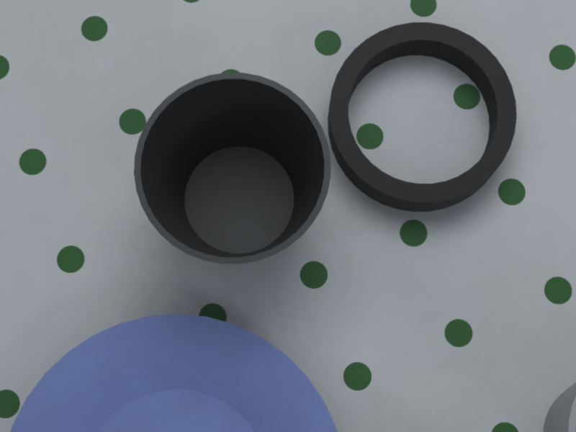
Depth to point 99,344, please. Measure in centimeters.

55.4 cm

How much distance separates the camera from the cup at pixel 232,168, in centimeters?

58.2 cm

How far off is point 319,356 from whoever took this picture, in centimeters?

56.8 cm

